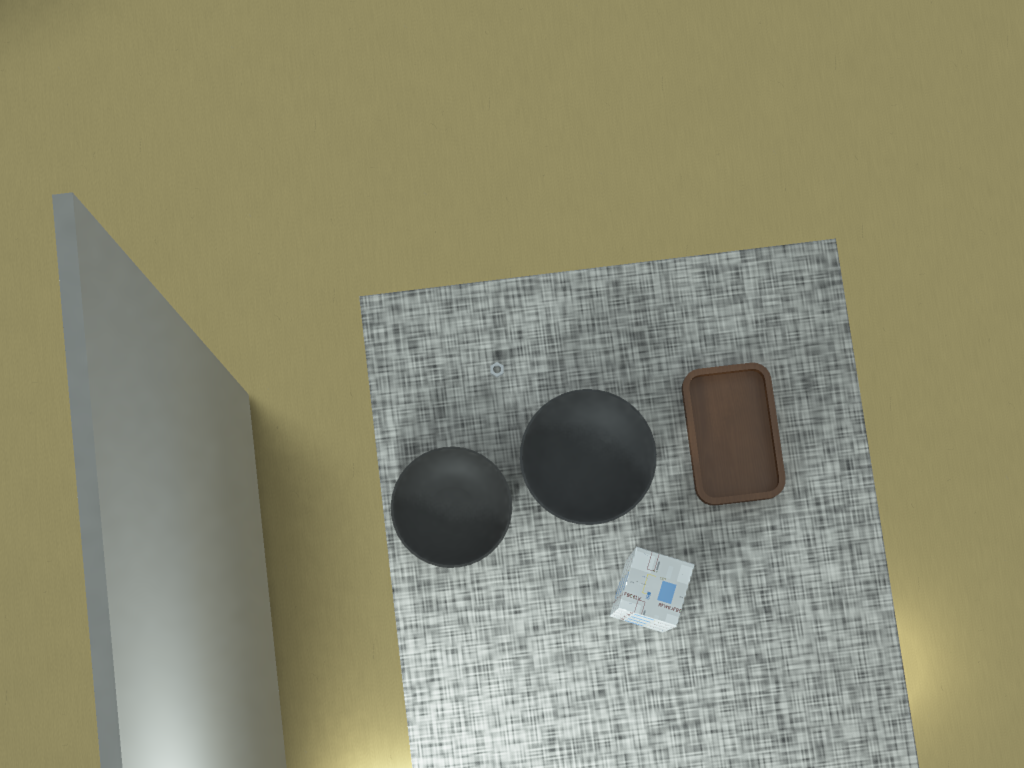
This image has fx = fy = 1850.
Looking at the tray, how wide is it?
Answer: About 0.4 ft, judging by the image.
What is the depth value of the bowl @ (x=451, y=507)?
Answer: Roughly 7.5 ft from the viewpoint.
Edge to edge, how wide is the bowl @ (x=451, y=507)?
Answer: Just about 0.5 ft.
Does the box stretch wider than 0.41 ft?
Answer: no
Estimate the distance between the camera and the box.
Answer: 6.8 ft from the camera.
Can you tell how far the tray is from the camera?
Answer: Roughly 7.6 ft from the viewpoint.
